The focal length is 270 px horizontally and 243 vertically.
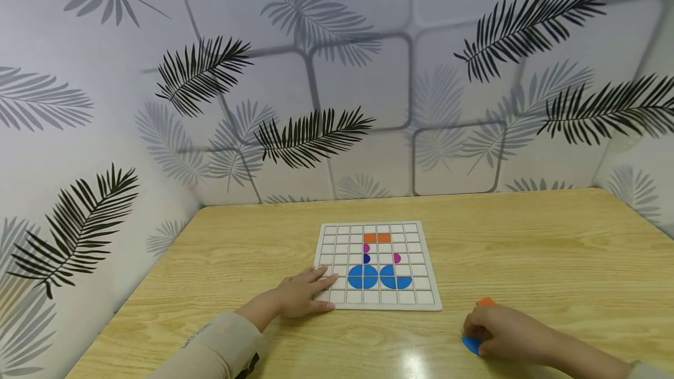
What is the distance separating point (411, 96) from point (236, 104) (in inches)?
14.25

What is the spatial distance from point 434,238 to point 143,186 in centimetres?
62.0

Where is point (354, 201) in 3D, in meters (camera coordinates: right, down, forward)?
(0.047, 0.034, 0.697)

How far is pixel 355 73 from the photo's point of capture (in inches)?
20.60

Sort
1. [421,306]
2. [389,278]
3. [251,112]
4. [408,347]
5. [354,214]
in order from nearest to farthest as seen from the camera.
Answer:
[408,347] → [421,306] → [389,278] → [251,112] → [354,214]

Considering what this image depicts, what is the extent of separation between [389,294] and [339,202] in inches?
11.94

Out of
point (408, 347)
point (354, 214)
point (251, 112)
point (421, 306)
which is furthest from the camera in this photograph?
point (354, 214)

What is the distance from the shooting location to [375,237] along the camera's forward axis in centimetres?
57.4

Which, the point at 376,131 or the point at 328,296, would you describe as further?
the point at 376,131

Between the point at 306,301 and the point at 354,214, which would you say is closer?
the point at 306,301

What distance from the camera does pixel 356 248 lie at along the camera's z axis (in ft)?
1.823

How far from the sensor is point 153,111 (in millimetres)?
590

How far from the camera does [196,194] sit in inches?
29.26

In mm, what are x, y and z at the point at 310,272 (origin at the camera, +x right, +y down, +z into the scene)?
(-47, 168, 502)

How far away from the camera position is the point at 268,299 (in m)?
0.384

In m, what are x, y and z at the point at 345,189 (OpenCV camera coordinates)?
(0.024, -0.001, 0.688)

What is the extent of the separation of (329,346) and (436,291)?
195 millimetres

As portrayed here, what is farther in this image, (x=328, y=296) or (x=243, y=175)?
(x=243, y=175)

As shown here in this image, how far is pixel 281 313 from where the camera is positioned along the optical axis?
38.9 cm

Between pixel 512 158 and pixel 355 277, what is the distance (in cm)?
45.2

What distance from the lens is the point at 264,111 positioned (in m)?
0.580

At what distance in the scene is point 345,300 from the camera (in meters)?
0.461

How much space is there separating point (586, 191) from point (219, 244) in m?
0.841
